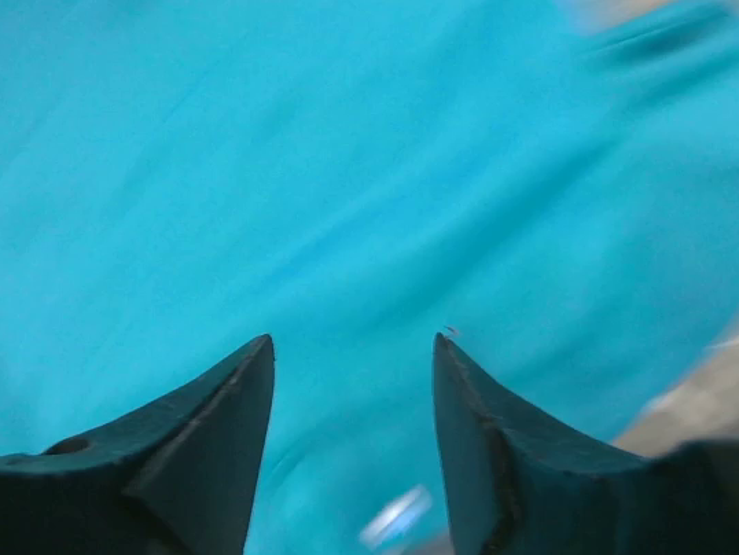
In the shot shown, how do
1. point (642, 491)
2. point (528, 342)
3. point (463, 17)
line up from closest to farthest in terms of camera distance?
point (642, 491) < point (463, 17) < point (528, 342)

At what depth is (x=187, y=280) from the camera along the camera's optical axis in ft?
0.987

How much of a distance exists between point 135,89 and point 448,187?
0.570ft

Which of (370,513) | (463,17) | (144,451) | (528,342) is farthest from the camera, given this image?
(370,513)

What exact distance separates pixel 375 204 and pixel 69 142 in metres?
0.170

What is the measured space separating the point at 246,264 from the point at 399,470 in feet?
0.484

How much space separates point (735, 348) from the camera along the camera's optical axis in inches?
11.42

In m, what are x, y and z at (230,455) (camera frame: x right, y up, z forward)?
(-0.027, -0.034, 0.103)

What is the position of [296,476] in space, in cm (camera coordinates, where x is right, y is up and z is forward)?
(-4.4, -11.7, 31.8)

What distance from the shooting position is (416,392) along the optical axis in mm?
304

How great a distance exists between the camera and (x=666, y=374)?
0.963 ft

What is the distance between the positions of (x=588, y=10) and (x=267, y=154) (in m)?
0.177

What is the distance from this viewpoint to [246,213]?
0.961 feet

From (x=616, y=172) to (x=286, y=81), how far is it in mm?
176

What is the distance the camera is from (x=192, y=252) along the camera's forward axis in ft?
0.978

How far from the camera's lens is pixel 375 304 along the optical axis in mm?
297

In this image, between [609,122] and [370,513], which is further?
[370,513]

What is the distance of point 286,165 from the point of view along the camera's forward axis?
0.944 feet

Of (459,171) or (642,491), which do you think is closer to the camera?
(642,491)

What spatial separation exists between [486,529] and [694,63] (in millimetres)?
276

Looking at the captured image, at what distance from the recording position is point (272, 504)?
0.322 m

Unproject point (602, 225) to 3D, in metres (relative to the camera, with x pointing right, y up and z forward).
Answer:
(0.121, 0.027, 0.280)

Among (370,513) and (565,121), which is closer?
(565,121)
